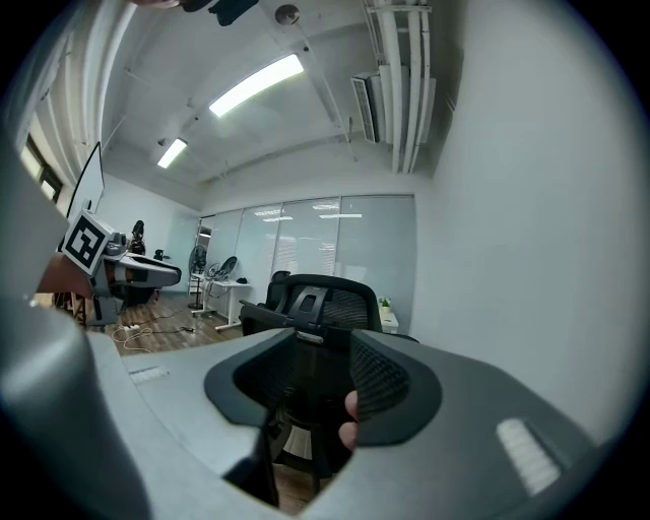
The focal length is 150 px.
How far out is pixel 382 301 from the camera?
5.540 ft

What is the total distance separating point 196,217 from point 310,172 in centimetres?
362.2

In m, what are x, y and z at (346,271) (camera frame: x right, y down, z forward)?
(0.314, 0.198, 2.011)

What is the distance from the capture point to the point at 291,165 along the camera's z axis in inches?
104.43

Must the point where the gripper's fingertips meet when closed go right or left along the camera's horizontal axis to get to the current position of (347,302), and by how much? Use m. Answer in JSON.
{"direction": "right", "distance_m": 0.073}

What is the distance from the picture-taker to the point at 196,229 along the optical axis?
3.669 meters

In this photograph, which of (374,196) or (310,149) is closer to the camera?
(374,196)

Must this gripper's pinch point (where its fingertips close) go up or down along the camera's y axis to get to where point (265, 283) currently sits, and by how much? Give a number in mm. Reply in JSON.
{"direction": "down", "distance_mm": 399}

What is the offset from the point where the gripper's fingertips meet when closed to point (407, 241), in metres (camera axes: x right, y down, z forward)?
(1.064, -0.247, 1.672)

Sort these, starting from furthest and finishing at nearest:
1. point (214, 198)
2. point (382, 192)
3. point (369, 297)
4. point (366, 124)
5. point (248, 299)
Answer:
point (214, 198), point (248, 299), point (382, 192), point (366, 124), point (369, 297)

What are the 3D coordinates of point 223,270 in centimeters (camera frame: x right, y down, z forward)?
(-180.3, 25.4, 252.4)

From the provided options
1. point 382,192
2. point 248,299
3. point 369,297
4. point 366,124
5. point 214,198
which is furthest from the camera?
point 214,198

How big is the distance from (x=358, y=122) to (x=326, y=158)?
0.802 meters

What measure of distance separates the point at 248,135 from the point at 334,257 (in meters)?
2.628

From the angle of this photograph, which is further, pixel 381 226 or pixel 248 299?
pixel 248 299

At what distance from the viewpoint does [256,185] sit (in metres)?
2.930

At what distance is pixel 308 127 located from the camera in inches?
79.85

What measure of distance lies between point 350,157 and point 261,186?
1.821 metres

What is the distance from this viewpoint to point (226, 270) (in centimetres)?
257.2

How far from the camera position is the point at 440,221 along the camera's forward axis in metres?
1.518

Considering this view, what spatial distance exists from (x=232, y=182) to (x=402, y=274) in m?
4.186

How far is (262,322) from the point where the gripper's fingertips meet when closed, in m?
0.321

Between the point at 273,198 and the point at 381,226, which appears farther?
the point at 273,198

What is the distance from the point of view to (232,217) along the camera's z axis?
3079 millimetres

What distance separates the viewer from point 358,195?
2.096m

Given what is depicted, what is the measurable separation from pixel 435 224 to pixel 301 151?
2.629 metres

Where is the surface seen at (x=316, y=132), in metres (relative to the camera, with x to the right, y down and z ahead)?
(-0.104, -1.944, 2.031)
